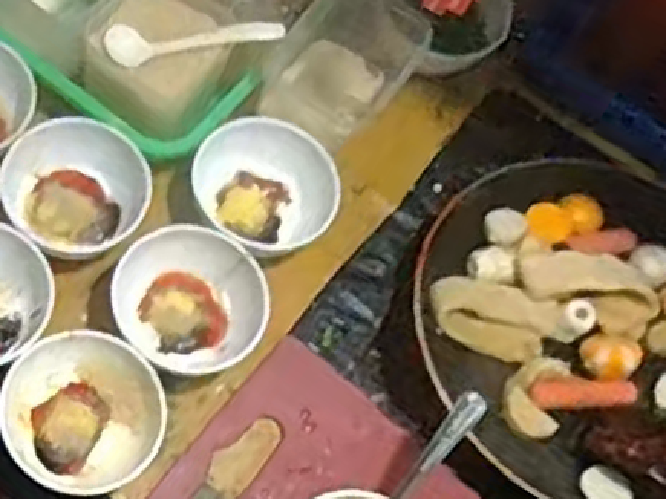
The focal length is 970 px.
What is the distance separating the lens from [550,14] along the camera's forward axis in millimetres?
724

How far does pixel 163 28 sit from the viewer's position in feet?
2.099

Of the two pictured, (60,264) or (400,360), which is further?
(400,360)

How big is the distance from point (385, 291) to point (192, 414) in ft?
0.509

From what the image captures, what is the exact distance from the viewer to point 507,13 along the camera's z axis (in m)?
0.723

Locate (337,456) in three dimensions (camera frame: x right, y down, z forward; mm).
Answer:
(0, 127, 608)

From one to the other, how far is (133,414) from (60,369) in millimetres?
52

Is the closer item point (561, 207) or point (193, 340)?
point (193, 340)

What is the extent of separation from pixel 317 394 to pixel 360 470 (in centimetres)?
5.2

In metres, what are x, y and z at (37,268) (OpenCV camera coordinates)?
(-0.185, 0.012, 0.587)

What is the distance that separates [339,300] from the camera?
0.651 m

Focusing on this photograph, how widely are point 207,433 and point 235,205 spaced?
153 mm

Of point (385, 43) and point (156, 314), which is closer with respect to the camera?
point (156, 314)

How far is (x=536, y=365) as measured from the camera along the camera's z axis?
0.657 meters

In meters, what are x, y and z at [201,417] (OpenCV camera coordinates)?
(-0.082, 0.104, 0.598)

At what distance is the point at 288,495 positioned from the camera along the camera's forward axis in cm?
59.2

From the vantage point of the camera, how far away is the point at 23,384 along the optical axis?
54.7 cm

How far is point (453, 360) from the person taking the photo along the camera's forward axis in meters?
0.640

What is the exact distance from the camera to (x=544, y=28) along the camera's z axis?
72.8 centimetres

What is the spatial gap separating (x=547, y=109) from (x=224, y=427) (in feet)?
1.099

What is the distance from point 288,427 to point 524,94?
0.998 feet
